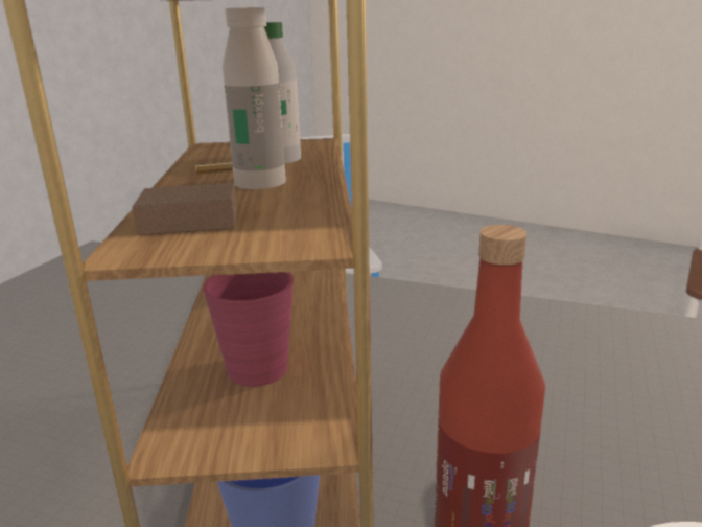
Work out how far the bottle located at (490, 399) is from the cup located at (252, 324). Tell me briefly.
Answer: I get 18.4 centimetres.
What distance separates the box located at (185, 209) from the camera? Tell me briefly.
Answer: 38.5 centimetres from the camera.
What's the distance from my viewpoint to the point at (250, 435)? Tell me briefly.
Answer: About 43.2 centimetres from the camera.
How far would I have to move to get from the point at (498, 526) to the box located at (185, 209) in a straight line? Tell me briefly.
Answer: approx 32.3 centimetres
Camera-to-cup located at (252, 324) range? Tell me briefly.
Answer: Roughly 45.7 centimetres from the viewpoint.
What is the distance between the camera and the bottle located at (490, 399)? Tell me briefly.
Answer: About 40.5 centimetres from the camera.
